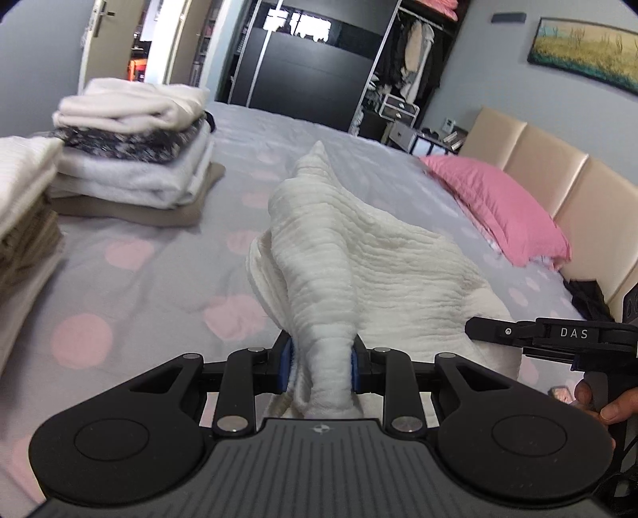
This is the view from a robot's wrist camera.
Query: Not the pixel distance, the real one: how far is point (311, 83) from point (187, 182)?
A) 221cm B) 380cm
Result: A
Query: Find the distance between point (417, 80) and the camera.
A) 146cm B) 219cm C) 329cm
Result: B
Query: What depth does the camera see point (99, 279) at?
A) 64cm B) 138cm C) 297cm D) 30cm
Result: D
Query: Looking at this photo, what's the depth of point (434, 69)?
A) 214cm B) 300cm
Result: A
